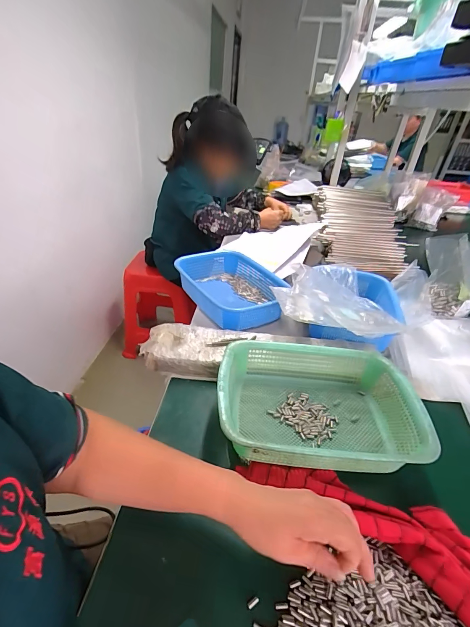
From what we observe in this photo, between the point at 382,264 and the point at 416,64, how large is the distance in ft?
1.590

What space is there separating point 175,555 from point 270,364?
32.7 centimetres

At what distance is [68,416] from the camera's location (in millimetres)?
313

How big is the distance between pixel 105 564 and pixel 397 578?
1.058ft

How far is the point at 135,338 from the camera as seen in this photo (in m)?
1.595

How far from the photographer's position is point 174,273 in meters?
1.432

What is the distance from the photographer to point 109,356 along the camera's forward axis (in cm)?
175.9

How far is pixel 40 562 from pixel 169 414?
0.308 m

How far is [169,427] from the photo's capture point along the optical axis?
1.568ft

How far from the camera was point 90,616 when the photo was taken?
0.924ft

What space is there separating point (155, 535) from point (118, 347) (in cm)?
153.8

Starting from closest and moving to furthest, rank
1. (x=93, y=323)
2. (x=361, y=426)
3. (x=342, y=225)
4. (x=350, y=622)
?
(x=350, y=622)
(x=361, y=426)
(x=342, y=225)
(x=93, y=323)

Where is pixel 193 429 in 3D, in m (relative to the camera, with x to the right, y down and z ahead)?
(-0.064, 0.182, 0.474)

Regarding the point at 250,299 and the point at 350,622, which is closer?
the point at 350,622

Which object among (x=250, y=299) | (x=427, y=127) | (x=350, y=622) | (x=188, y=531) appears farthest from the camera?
(x=427, y=127)

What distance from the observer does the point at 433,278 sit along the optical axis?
0.859 metres

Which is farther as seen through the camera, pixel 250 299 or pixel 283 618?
pixel 250 299

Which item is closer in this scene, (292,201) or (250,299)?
(250,299)

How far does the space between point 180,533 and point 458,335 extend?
694 mm

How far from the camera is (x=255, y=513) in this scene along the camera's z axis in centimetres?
29.4

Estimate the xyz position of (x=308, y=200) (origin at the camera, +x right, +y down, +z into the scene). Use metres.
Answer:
(0.362, -0.547, 1.661)

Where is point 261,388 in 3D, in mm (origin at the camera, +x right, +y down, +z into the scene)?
(46, 138, 560)

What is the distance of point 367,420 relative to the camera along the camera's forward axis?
0.524 metres
